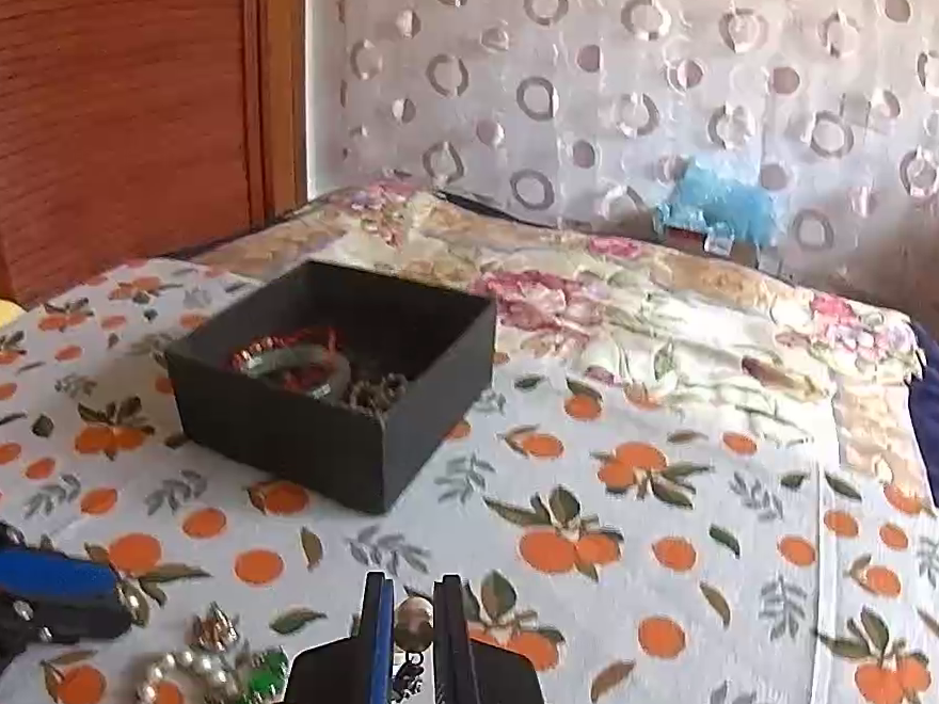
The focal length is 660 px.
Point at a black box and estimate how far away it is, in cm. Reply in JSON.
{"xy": [360, 468], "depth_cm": 28.5}
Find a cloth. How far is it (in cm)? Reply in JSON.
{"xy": [715, 584], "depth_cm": 26.3}
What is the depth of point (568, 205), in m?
2.076
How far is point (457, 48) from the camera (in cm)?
193.1
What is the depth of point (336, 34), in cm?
206.6
